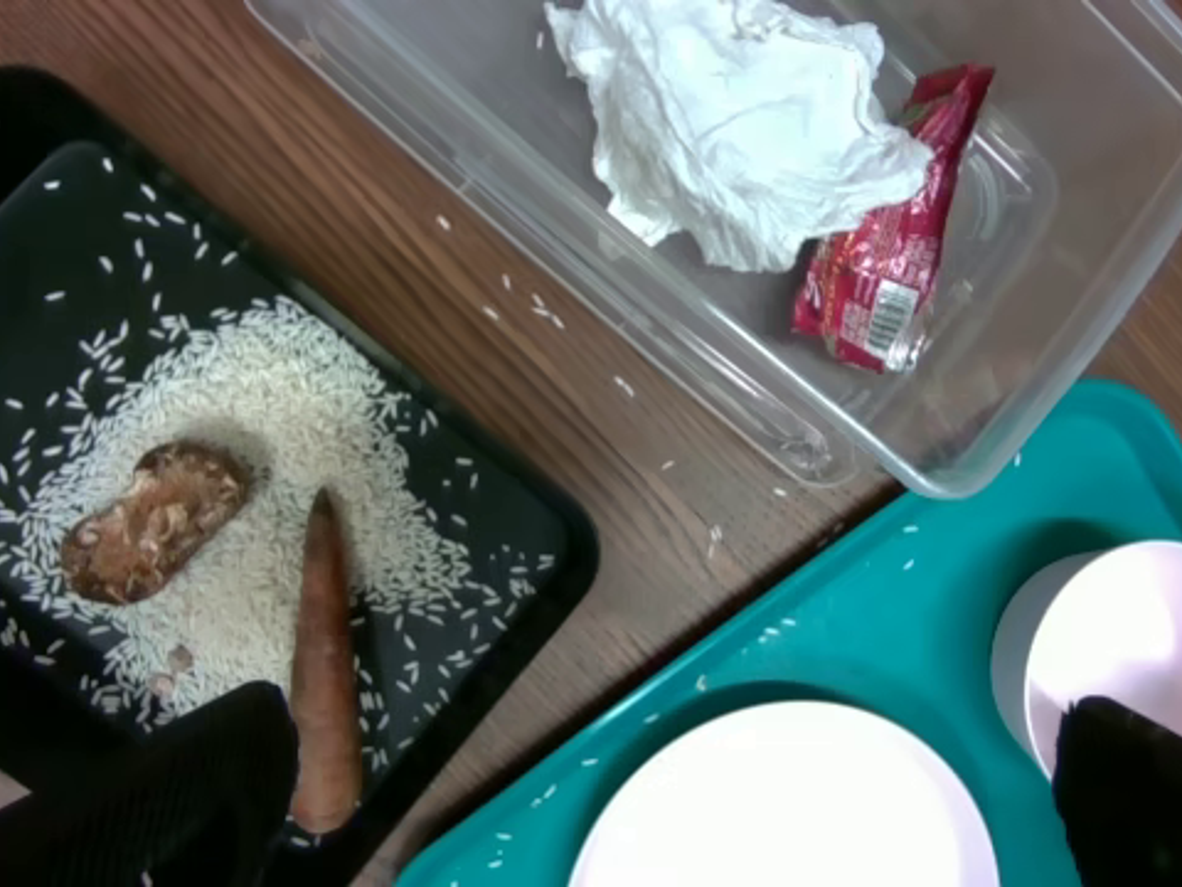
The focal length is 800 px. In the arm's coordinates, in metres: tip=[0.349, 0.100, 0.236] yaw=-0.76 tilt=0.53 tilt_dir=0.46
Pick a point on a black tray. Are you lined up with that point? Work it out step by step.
Black tray: pixel (1, 237)
Going straight down, the gripper lands at: (560, 547)
Gap right in the picture ≈ -0.208 m
Gap up in the picture ≈ 0.114 m
Picture right, in the arm's axes = (cos(yaw), sin(yaw)) = (cos(-0.76), sin(-0.76)) = (0.725, -0.689)
Picture up, in the arm's axes = (-sin(yaw), cos(yaw)) = (0.689, 0.725)
Move = gap right × picture right + gap up × picture up = -0.208 × (0.725, -0.689) + 0.114 × (0.689, 0.725) = (-0.072, 0.226) m
Target = tip + move = (0.349, 0.100) + (-0.072, 0.226) = (0.277, 0.326) m
Distance to move = √((-0.072)² + 0.226²) = 0.237 m
Lined up (within 0.02 m)? 0.237 ≥ 0.02, so no
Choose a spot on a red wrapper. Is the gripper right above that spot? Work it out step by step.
Red wrapper: pixel (865, 291)
Going straight down, the gripper lands at: (560, 547)
Gap right in the picture ≈ 0.122 m
Gap up in the picture ≈ 0.108 m
Picture right, in the arm's axes = (cos(yaw), sin(yaw)) = (cos(-0.76), sin(-0.76)) = (0.725, -0.689)
Picture up, in the arm's axes = (-sin(yaw), cos(yaw)) = (0.689, 0.725)
Move = gap right × picture right + gap up × picture up = 0.122 × (0.725, -0.689) + 0.108 × (0.689, 0.725) = (0.163, -0.006) m
Target = tip + move = (0.349, 0.100) + (0.163, -0.006) = (0.512, 0.094) m
Distance to move = √(0.163² + (-0.006)²) = 0.163 m
Lined up (within 0.02 m)? 0.163 ≥ 0.02, so no
